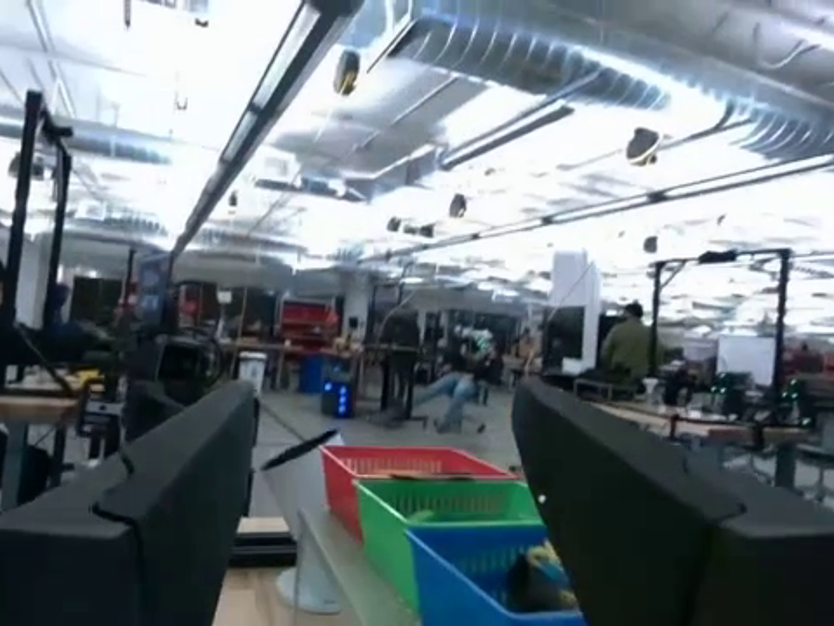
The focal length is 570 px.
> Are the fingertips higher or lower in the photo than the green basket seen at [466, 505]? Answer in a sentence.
The fingertips are higher in the photo.
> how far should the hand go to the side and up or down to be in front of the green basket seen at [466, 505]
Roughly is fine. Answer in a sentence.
The end effector points straight at the green basket after shifting 10 cm to the right and 26 cm down.
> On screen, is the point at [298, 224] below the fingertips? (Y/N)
N.
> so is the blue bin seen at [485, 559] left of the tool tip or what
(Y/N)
N
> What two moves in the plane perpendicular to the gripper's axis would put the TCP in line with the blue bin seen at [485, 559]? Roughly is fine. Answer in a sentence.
The alignment correction needed for the blue bin seen at [485, 559] in the tool frame is 8 cm to the right and 21 cm down.
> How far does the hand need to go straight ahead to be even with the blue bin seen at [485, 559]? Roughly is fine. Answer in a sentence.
To be level with the blue bin seen at [485, 559], the gripper must still advance 18 cm.
